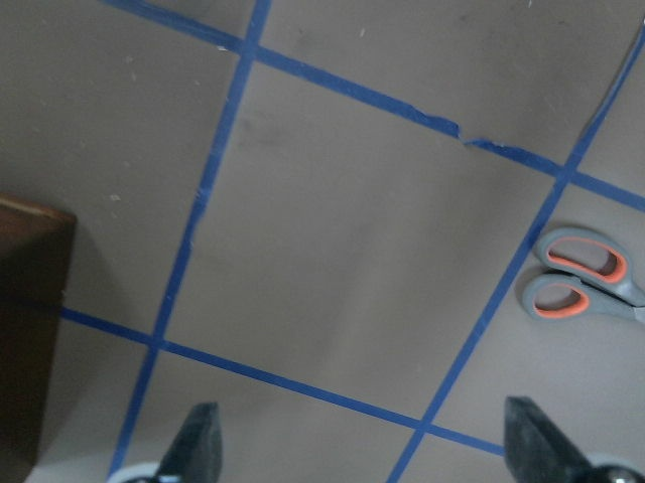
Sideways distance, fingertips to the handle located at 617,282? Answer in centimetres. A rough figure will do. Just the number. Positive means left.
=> -21
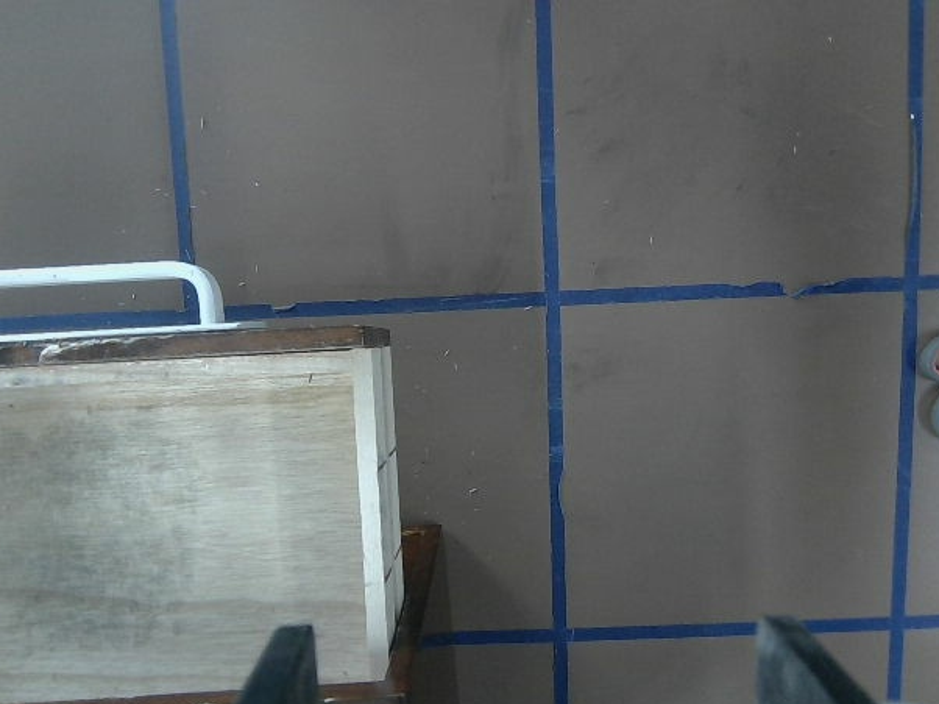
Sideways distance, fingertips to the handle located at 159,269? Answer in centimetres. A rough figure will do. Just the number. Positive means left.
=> +16
